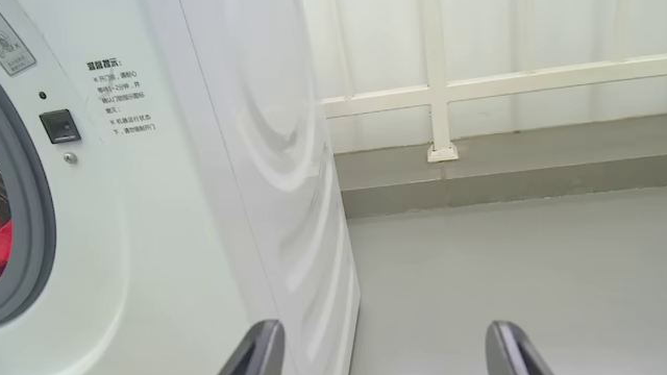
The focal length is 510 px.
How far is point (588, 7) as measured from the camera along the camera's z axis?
109.7 centimetres

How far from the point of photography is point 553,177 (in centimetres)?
106.0

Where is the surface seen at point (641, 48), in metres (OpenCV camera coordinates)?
(0.670, -0.303, 1.105)

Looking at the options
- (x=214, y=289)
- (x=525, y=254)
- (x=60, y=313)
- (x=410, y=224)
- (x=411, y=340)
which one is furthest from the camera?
(x=410, y=224)

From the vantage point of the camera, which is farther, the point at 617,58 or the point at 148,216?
the point at 617,58

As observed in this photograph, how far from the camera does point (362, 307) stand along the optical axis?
2.819ft

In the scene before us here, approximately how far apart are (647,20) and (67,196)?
1.161 m

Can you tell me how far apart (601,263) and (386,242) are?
41.0cm

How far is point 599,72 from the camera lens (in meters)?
1.090

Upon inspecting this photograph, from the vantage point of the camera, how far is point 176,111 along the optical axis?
13.26 inches

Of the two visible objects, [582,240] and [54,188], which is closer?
[54,188]

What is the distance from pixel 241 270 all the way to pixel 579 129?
1.071 metres

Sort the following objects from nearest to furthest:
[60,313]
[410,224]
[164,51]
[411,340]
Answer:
[164,51] < [60,313] < [411,340] < [410,224]

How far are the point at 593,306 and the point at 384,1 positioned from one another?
74.8cm

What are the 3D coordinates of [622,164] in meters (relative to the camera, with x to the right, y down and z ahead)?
(0.594, -0.049, 1.022)

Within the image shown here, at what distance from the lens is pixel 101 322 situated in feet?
1.423

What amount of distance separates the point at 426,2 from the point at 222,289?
83.8 cm

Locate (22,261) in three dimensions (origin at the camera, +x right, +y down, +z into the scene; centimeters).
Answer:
(-25.4, 6.2, 42.5)

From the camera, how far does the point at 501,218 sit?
1.036 metres

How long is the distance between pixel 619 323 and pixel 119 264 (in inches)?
26.15

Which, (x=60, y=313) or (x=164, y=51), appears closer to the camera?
(x=164, y=51)

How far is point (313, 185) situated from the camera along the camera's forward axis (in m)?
0.620

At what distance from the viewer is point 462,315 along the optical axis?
787 mm
